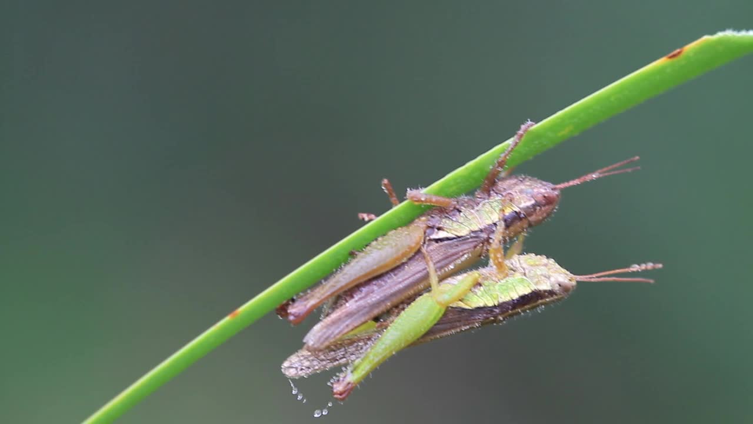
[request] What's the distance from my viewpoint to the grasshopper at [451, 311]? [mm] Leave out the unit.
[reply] 53
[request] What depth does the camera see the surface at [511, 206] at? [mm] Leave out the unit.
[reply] 54
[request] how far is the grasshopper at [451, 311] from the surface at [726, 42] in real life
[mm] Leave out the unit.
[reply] 26
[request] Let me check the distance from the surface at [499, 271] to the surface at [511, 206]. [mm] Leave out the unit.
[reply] 5
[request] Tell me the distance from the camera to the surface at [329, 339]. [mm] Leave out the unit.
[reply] 52
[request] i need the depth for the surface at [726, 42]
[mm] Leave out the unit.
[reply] 36
